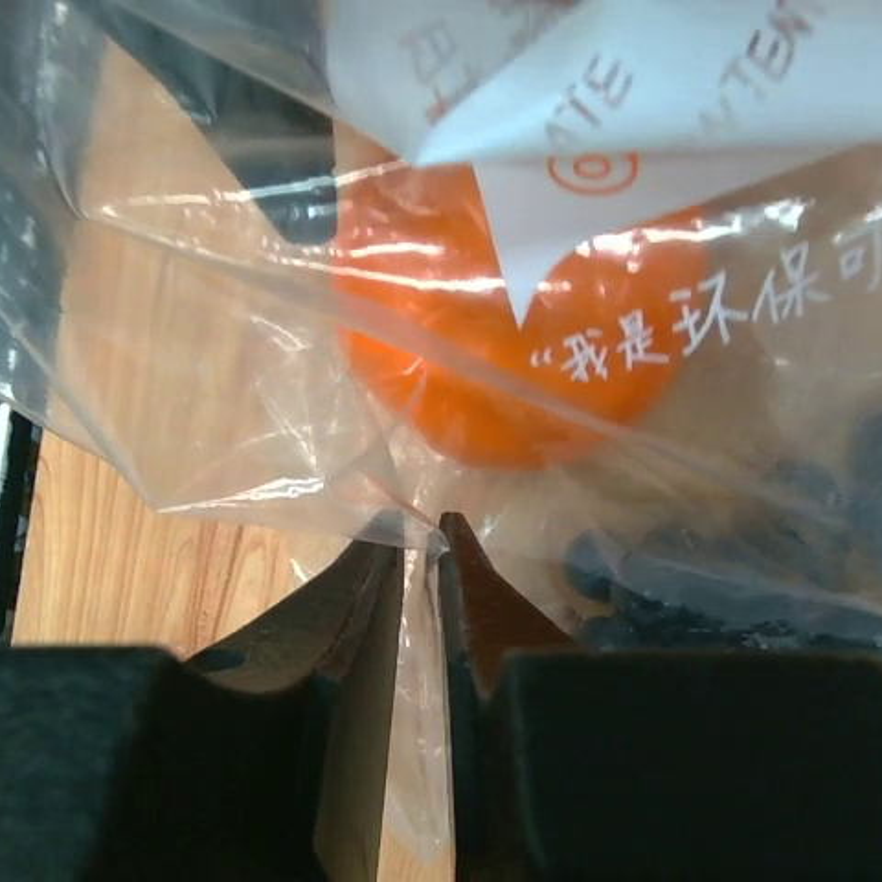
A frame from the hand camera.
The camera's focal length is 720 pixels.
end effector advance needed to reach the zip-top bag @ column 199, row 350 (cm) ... 7.0
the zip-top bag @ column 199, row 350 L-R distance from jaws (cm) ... 6.6 left
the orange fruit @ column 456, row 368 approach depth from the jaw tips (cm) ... 4.9
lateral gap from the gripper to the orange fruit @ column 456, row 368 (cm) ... 0.8 right
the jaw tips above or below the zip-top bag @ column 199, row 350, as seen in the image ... below
